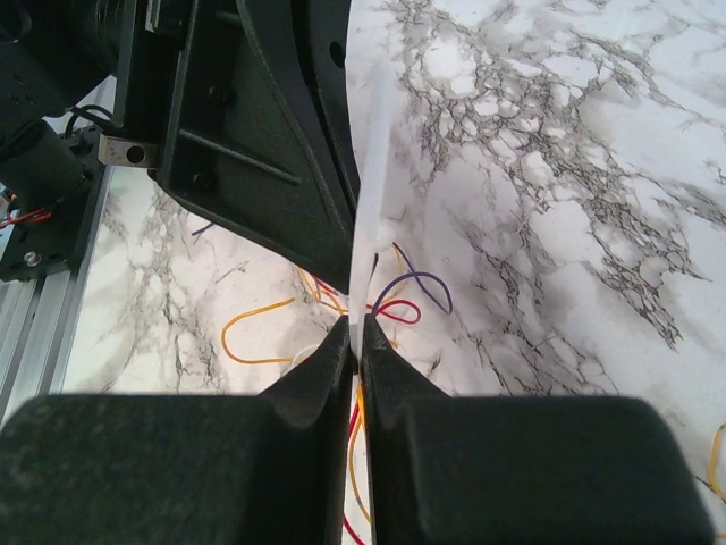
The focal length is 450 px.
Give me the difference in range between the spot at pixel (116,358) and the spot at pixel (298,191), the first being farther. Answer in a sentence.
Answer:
It's 17.1 cm deeper.
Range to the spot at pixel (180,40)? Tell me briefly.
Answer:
Somewhere near 14.1 cm.
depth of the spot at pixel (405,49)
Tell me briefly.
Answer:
48.6 cm or so.
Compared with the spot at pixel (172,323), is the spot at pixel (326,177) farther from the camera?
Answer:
No.
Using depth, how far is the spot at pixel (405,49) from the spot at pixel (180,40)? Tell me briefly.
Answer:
39.9 cm
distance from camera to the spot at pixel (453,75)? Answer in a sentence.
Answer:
I'd say 44.3 cm.
